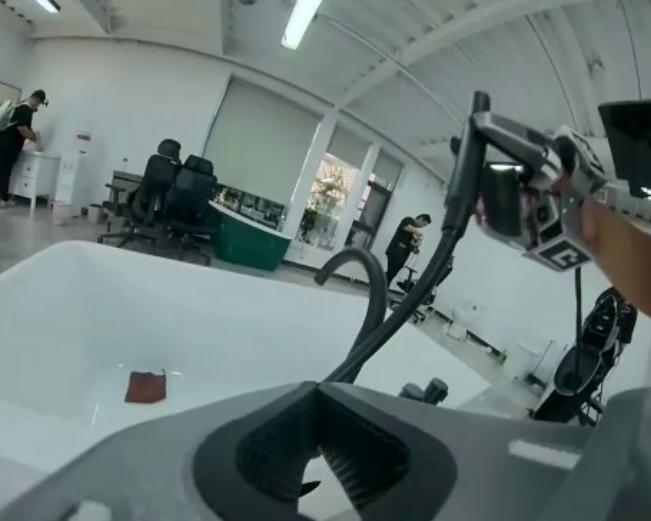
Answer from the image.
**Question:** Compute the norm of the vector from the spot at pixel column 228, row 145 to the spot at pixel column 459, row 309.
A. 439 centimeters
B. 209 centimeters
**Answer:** A.

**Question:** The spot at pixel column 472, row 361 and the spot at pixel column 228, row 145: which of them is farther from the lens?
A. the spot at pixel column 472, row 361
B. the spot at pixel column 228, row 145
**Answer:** B.

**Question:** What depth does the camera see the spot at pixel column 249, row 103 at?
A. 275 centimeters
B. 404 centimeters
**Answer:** A.

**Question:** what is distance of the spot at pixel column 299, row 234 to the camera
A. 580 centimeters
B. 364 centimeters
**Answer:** B.

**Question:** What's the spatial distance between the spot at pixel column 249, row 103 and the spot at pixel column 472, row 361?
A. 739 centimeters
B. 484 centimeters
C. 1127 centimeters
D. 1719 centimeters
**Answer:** B.

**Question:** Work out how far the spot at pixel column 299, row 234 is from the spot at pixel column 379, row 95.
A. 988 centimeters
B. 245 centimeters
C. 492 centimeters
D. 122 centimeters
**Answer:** B.

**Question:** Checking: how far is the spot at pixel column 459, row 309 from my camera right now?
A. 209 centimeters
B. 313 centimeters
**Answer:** B.

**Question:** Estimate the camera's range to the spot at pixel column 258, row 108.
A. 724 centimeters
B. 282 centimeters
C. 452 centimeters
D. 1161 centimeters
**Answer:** B.

